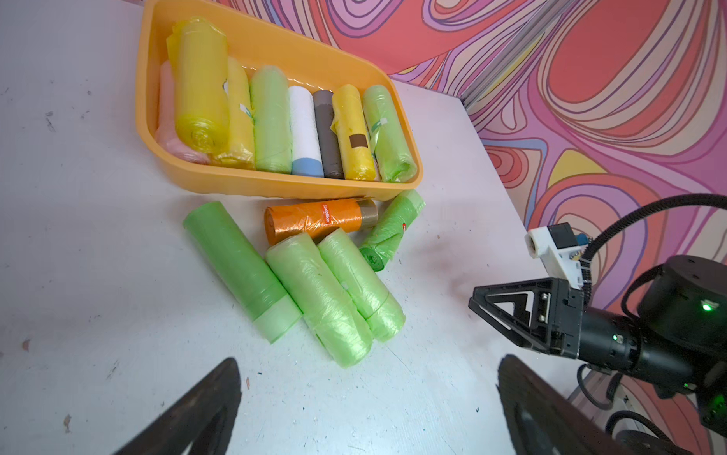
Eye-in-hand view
nearest to cam (the orange-yellow storage box seen at [274, 185]|the spot at pixel [534, 98]) - The orange-yellow storage box seen at [274, 185]
the spot at pixel [460, 286] camera depth - 45 centimetres
camera depth of the spot at pixel [242, 41] - 37 centimetres
the spot at pixel [223, 113] z distance from camera - 26 centimetres
camera range to the spot at pixel [178, 206] - 29 centimetres
the spot at pixel [589, 195] vs the spot at pixel [243, 306] depth delta - 32 centimetres
